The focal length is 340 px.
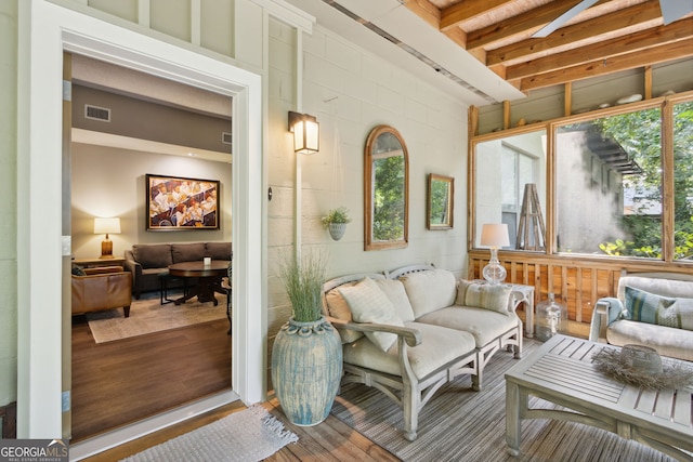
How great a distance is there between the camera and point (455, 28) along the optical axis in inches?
123

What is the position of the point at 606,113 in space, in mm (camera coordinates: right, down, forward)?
(2891, -1310, 3736)

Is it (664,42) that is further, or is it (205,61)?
(664,42)

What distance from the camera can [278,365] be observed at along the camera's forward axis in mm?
2195

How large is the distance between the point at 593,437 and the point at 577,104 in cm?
359

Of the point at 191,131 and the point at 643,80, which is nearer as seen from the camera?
the point at 643,80

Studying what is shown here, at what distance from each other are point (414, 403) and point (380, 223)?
182cm

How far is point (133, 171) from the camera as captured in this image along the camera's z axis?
251 inches

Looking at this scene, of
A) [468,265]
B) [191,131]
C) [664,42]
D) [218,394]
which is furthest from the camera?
[191,131]

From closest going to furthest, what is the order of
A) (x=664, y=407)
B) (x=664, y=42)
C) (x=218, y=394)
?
(x=664, y=407) < (x=218, y=394) < (x=664, y=42)

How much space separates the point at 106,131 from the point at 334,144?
4.07m

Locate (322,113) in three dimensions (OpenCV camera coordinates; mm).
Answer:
(-216, -1045, 2980)

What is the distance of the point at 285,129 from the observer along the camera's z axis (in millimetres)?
2684

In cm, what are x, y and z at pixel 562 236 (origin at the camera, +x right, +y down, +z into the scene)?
(263, 7, 410)

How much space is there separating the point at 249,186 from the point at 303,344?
1.17 meters

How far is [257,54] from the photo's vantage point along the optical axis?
2.47m

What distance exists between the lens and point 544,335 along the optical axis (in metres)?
3.82

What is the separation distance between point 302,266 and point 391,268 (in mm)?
1204

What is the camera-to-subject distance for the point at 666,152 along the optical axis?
340 cm

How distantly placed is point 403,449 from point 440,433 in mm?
307

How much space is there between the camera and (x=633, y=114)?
3.63 m

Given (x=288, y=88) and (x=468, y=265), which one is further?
(x=468, y=265)

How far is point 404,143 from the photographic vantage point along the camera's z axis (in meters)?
3.74
